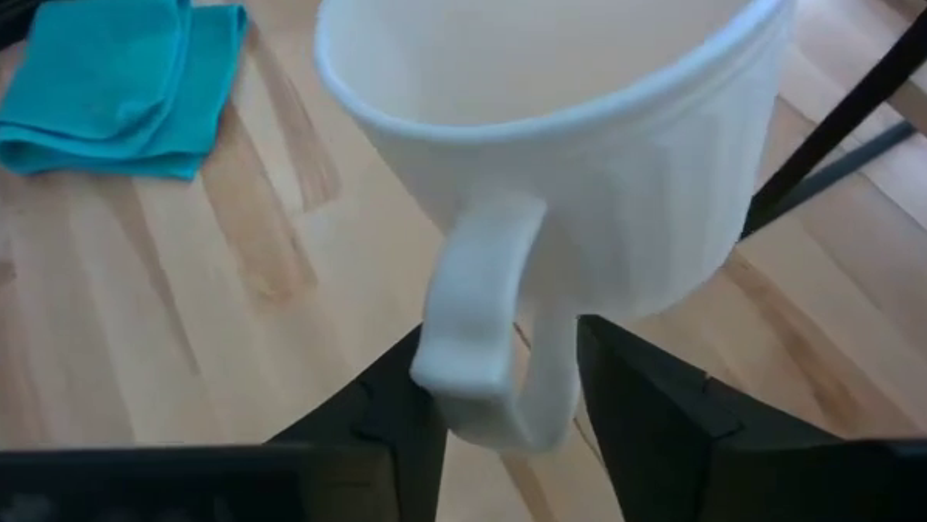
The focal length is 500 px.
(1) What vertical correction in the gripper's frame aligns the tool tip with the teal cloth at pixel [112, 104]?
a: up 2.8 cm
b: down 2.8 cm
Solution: a
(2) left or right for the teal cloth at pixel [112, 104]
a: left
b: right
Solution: a
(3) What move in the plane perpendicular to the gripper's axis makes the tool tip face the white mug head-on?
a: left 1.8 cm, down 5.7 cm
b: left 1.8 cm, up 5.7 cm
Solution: b
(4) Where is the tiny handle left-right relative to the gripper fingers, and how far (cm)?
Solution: Left 0.6 cm.
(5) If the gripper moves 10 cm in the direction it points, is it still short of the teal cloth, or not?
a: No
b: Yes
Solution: b
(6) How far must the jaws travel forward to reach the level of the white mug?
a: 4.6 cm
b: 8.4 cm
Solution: a
